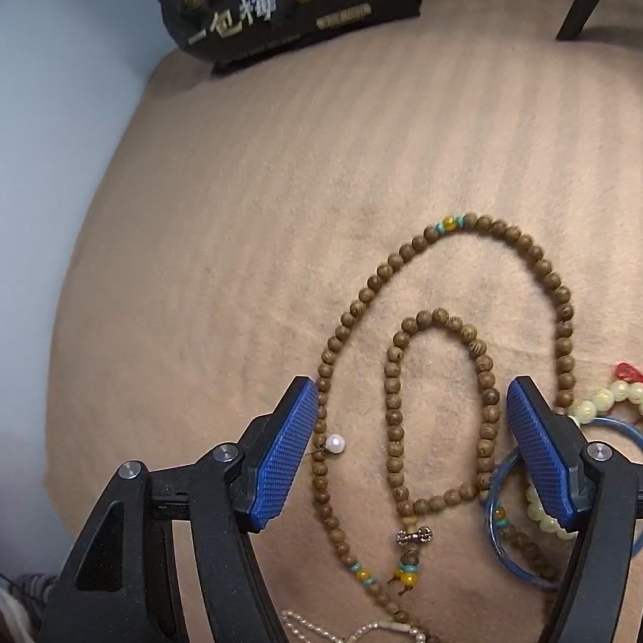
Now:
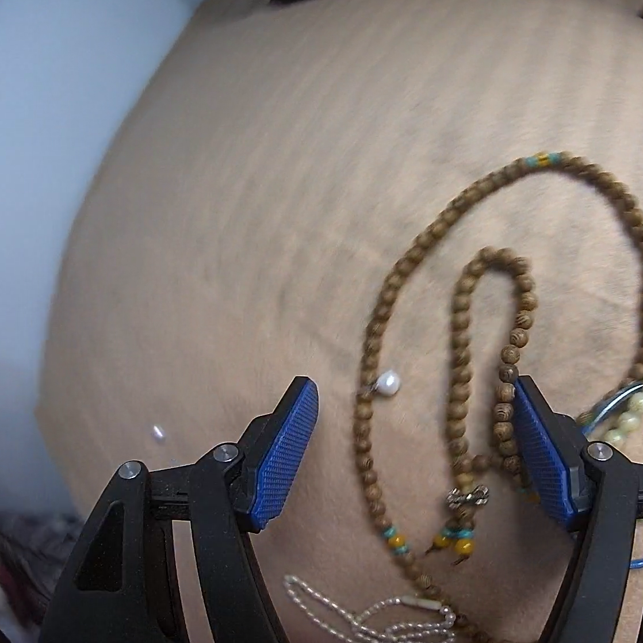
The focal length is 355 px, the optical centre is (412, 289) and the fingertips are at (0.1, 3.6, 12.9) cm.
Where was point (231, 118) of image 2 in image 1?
[186, 201]
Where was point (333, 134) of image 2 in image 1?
[271, 217]
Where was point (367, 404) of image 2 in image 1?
[321, 462]
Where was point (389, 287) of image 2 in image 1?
[325, 363]
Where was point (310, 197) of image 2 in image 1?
[256, 279]
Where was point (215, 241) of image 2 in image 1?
[185, 323]
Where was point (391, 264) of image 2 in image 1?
[326, 340]
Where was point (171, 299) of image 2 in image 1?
[156, 377]
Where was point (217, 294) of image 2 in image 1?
[192, 372]
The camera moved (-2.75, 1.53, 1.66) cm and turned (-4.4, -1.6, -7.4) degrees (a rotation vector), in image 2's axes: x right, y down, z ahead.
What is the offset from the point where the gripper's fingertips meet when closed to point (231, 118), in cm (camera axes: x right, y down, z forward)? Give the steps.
In image 1: (186, 201)
Lens distortion: too large to triangulate
Estimated depth ≈ 19.7 cm
Right of the camera ≈ -12.3 cm
Down from the camera ≈ -11.6 cm
Offset = (right, down, depth) - fingertips = (-12.3, -11.6, 19.7) - (0.1, 3.6, 12.9) = (-12.4, -15.2, 6.8) cm
Between the fingers? no
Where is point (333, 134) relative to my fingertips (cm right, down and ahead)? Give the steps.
In image 1: (271, 217)
Lens distortion: too large to triangulate
Estimated depth ≈ 16.4 cm
Right of the camera ≈ -4.0 cm
Down from the camera ≈ -7.8 cm
Offset = (right, down, depth) - fingertips = (-4.0, -7.8, 16.4) - (0.1, 3.6, 12.9) = (-4.1, -11.4, 3.5) cm
Between the fingers? no
